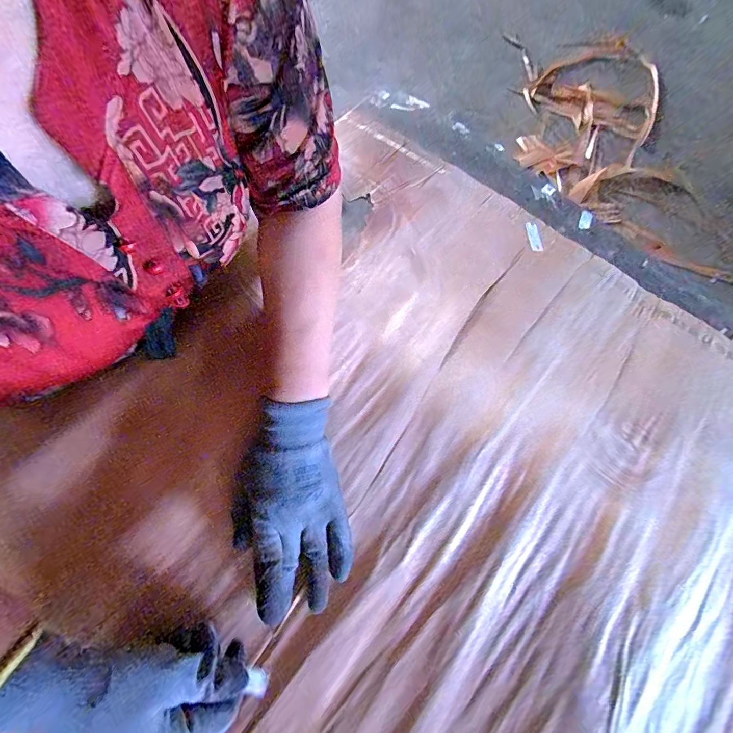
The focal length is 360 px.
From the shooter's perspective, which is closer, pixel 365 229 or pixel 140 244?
pixel 140 244

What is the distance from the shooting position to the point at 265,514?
11.25 inches

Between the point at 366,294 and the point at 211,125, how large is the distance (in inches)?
8.60

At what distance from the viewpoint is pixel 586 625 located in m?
0.300

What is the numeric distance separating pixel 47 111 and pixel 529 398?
397 millimetres

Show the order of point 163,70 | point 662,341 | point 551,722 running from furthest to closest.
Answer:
point 662,341 > point 551,722 > point 163,70

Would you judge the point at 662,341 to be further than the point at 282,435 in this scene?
Yes

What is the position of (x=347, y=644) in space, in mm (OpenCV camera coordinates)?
(-16, 229, 293)

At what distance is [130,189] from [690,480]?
509mm

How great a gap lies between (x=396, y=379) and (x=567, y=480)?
0.624 feet

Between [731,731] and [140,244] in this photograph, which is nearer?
[140,244]

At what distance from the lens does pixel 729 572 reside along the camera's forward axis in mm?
325

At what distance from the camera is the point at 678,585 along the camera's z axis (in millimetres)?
314

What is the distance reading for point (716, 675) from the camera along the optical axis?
11.66 inches

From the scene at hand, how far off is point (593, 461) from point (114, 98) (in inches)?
17.33

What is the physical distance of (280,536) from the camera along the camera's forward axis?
28.8 centimetres

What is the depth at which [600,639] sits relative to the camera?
0.975 feet

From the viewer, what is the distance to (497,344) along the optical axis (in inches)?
15.33

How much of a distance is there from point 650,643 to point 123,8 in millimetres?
531

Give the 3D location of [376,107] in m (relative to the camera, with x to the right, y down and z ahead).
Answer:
(0.014, -0.368, 0.507)

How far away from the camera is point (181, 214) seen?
0.224 metres

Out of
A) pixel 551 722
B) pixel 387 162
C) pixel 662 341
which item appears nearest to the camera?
pixel 551 722

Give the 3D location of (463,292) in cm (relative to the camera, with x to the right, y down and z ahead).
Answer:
(11.0, -8.5, 40.7)
